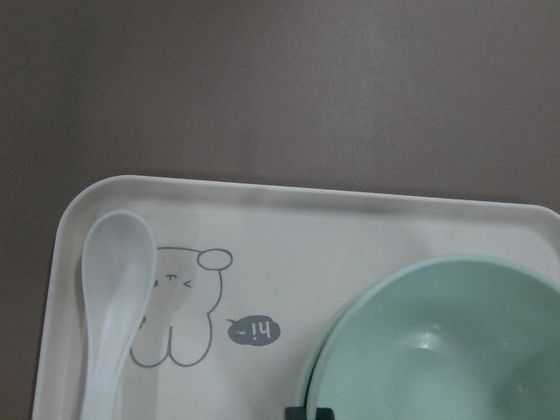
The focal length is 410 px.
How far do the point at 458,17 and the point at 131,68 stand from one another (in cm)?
22.3

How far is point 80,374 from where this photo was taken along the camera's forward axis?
8.01 inches

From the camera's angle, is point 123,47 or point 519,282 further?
point 123,47

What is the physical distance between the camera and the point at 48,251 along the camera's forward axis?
0.215 meters

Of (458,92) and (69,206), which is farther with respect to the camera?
(458,92)

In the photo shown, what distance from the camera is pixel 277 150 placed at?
0.245 m

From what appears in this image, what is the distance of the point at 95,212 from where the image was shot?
0.710 feet

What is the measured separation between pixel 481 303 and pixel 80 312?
7.87 inches

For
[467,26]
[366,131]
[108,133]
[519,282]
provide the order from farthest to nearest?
[467,26]
[366,131]
[108,133]
[519,282]

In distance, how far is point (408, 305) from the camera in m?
0.197

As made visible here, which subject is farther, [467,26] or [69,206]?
[467,26]

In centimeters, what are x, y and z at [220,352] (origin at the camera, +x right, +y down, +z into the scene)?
(-3.2, 7.5, 21.8)

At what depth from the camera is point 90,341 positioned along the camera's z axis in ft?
0.645

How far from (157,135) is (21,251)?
0.311ft

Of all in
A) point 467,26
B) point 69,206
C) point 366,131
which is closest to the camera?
point 69,206

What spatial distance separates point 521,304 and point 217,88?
19.9 cm

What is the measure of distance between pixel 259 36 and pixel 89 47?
0.101 m

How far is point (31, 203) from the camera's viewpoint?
21.8 cm

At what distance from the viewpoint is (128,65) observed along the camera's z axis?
0.240 metres

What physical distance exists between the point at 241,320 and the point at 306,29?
0.611ft

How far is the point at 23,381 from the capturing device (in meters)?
0.202

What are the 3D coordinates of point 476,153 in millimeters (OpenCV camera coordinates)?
(129, -39, 268)

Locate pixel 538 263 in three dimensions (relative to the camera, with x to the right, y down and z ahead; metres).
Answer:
(0.164, 0.033, 0.258)
